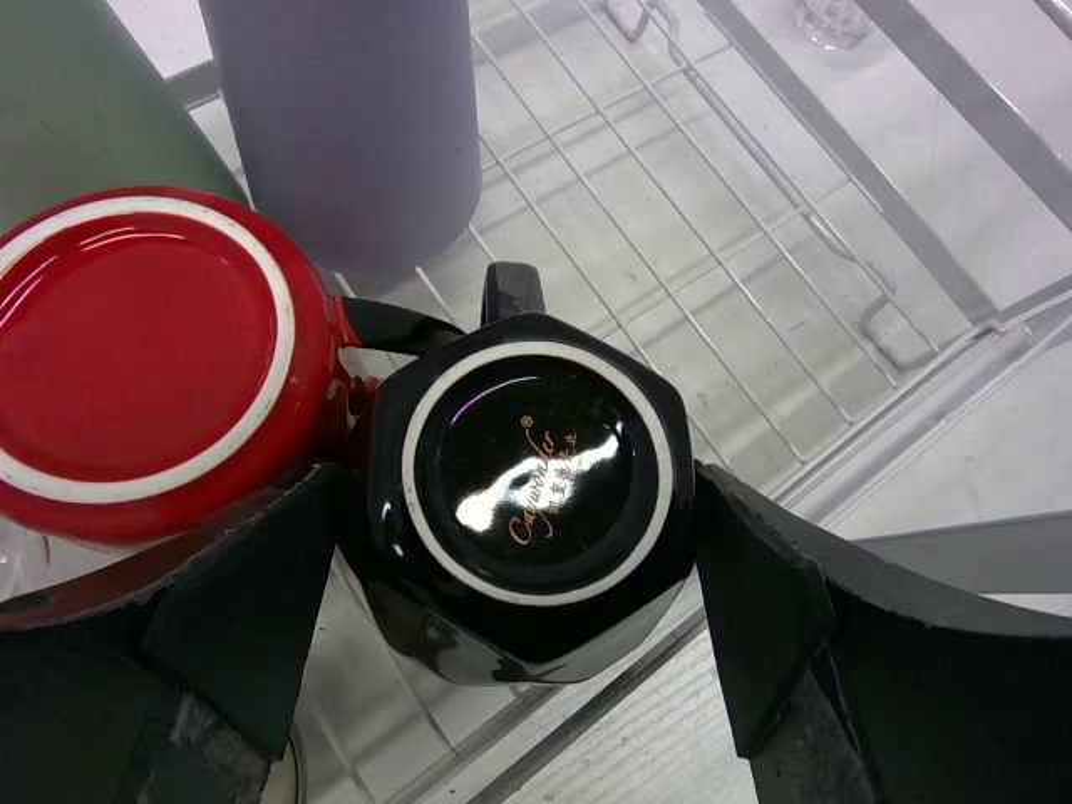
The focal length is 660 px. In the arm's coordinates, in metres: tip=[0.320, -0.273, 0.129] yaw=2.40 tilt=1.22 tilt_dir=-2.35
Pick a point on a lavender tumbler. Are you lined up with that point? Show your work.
Lavender tumbler: at (347, 92)
Going straight down, the gripper lands at: (510, 515)
Gap right in the picture: about -0.044 m
Gap up in the picture: about 0.103 m
Picture right, in the arm's axes = (cos(yaw), sin(yaw)) = (cos(2.40), sin(2.40)) = (-0.737, 0.675)
Picture up, in the arm's axes = (-sin(yaw), cos(yaw)) = (-0.675, -0.737)
Move = gap right * picture right + gap up * picture up = -0.044 * (-0.737, 0.675) + 0.103 * (-0.675, -0.737) = (-0.037, -0.106) m
New position = tip + move = (0.320, -0.273) + (-0.037, -0.106) = (0.283, -0.379) m
Distance to move = sqrt((-0.037)^2 + (-0.106)^2) = 0.112 m
Lined up (within 0.02 m)? 0.112 >= 0.02, so no
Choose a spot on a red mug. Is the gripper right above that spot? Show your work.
Red mug: at (176, 384)
Going straight down, the gripper lands at: (510, 515)
Gap right in the picture: about -0.070 m
Gap up in the picture: about 0.021 m
Picture right, in the arm's axes = (cos(yaw), sin(yaw)) = (cos(2.40), sin(2.40)) = (-0.737, 0.675)
Picture up, in the arm's axes = (-sin(yaw), cos(yaw)) = (-0.675, -0.737)
Move = gap right * picture right + gap up * picture up = -0.070 * (-0.737, 0.675) + 0.021 * (-0.675, -0.737) = (0.037, -0.063) m
New position = tip + move = (0.320, -0.273) + (0.037, -0.063) = (0.357, -0.336) m
Distance to move = sqrt(0.037^2 + (-0.063)^2) = 0.073 m
Lined up (within 0.02 m)? 0.073 >= 0.02, so no
